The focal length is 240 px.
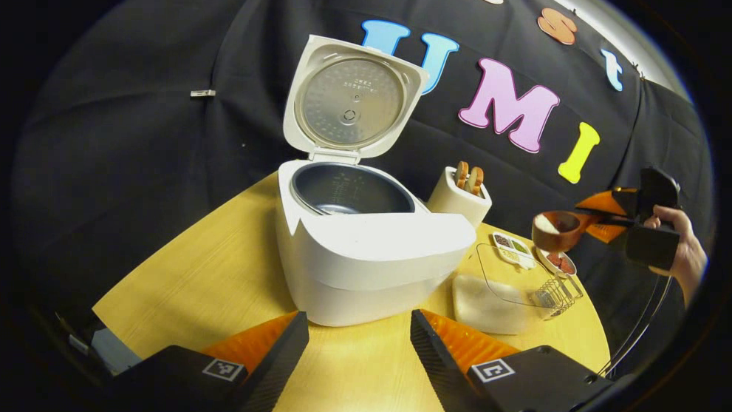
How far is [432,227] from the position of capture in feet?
0.85

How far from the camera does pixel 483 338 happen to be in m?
0.10

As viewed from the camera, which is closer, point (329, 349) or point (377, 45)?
point (329, 349)

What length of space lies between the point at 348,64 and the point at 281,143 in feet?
1.75

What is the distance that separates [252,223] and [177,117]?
56.5 cm

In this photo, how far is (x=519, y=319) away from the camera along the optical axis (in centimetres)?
37.4

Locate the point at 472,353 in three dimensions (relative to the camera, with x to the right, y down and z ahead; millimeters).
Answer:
(51, 79, 83)

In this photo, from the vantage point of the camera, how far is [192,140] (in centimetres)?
66.7

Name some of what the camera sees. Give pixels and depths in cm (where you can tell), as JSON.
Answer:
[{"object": "white rice cooker", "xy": [363, 255], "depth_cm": 20.1}, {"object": "white chopstick holder", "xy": [456, 197], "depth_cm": 50.6}, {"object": "wooden spoon", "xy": [557, 229]}]

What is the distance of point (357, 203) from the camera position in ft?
1.63

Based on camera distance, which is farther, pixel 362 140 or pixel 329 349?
pixel 362 140

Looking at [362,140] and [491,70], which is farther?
[491,70]

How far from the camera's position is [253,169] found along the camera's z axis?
32.75 inches

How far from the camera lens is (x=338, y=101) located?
380 mm

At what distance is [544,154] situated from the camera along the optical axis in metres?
0.67

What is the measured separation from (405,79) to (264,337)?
45.7cm

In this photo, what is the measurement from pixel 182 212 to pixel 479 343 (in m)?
1.02

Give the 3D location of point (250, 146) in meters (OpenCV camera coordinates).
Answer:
(-0.434, -0.258, 0.787)
